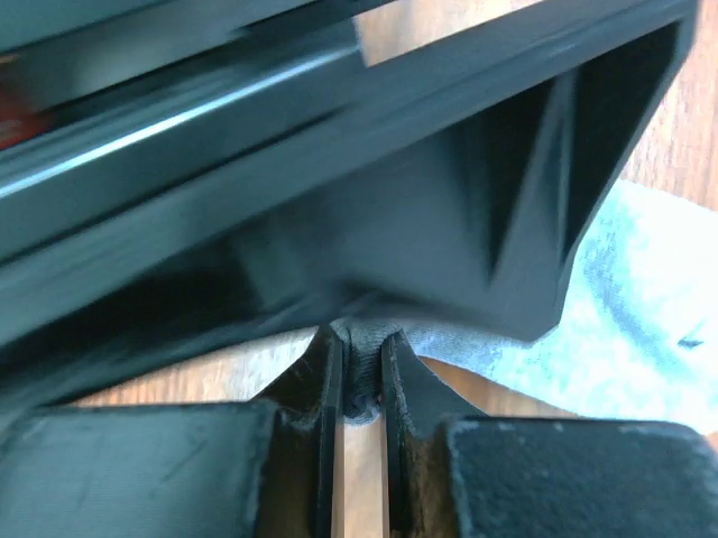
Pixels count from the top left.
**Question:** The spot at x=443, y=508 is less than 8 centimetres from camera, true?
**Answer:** Yes

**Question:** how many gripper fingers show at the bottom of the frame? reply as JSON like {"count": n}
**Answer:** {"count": 2}

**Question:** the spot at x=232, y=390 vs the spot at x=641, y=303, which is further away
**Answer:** The spot at x=232, y=390

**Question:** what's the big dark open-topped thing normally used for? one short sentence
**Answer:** It's normally used for holding or storing things.

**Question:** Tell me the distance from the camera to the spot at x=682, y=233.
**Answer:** Approx. 15.4 centimetres

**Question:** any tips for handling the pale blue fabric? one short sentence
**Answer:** Pinch a fold firmly and lift it slowly so it doesn't slip or snag.

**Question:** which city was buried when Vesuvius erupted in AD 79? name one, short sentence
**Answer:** Pompeii was buried by the eruption.

